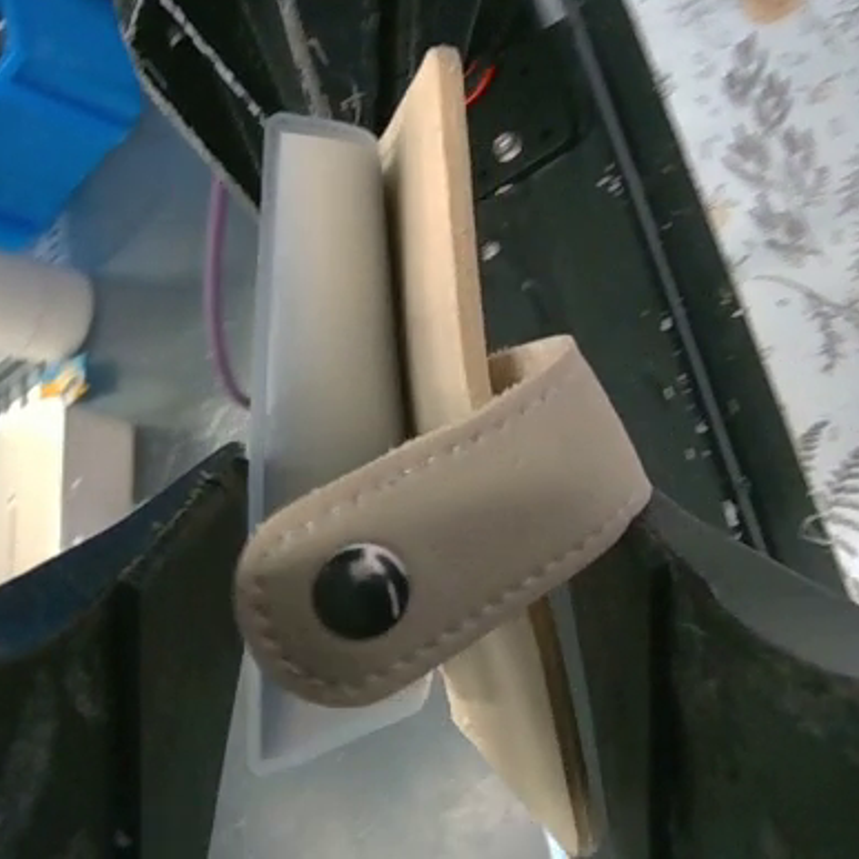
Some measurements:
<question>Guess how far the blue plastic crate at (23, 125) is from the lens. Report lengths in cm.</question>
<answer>70.1 cm</answer>
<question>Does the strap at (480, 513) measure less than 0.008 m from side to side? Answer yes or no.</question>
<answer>no</answer>
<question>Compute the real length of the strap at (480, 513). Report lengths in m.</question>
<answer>0.047 m</answer>
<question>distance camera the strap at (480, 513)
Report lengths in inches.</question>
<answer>3.9 in</answer>
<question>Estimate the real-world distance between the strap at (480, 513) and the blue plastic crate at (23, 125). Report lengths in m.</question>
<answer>0.692 m</answer>
